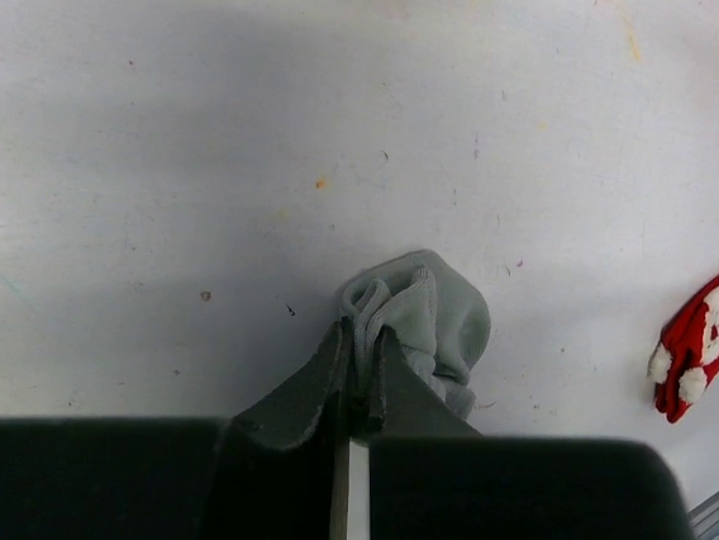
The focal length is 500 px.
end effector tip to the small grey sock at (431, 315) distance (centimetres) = 2
